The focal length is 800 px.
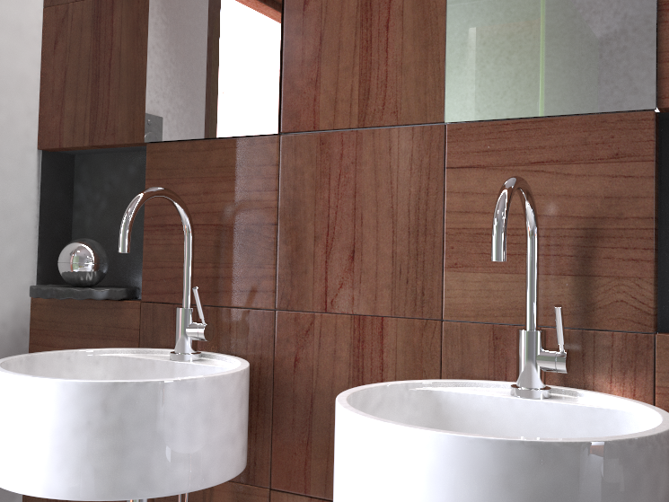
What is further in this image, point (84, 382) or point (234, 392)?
point (234, 392)

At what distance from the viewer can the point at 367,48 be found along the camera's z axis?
4.45 ft

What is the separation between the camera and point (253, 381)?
1452 mm

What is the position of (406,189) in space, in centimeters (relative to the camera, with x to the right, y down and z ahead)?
(12, -10, 132)

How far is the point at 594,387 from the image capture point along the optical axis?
117cm

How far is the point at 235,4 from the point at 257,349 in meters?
0.65

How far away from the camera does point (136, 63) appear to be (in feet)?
5.25

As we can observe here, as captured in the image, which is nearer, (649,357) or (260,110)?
(649,357)

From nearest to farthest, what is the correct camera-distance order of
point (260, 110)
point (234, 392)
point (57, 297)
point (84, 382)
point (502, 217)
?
point (502, 217)
point (84, 382)
point (234, 392)
point (260, 110)
point (57, 297)

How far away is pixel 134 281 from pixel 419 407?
80 centimetres

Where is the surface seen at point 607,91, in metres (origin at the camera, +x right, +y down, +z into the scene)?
(0.40, -0.23, 1.17)

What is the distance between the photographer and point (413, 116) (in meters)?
1.31

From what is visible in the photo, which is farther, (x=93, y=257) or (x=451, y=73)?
(x=93, y=257)

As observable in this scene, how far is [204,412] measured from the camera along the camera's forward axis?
1.19 metres

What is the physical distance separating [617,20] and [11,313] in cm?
131

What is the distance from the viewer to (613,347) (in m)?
1.16

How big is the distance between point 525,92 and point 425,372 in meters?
0.47

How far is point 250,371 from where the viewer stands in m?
1.45

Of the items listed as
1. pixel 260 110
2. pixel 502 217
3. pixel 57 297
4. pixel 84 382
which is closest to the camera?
pixel 502 217

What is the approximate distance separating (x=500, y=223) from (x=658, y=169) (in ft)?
1.16

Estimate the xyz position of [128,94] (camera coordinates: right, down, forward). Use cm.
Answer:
(-42, -32, 161)

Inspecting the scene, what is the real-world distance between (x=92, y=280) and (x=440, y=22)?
859 mm

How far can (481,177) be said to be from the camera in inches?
49.5
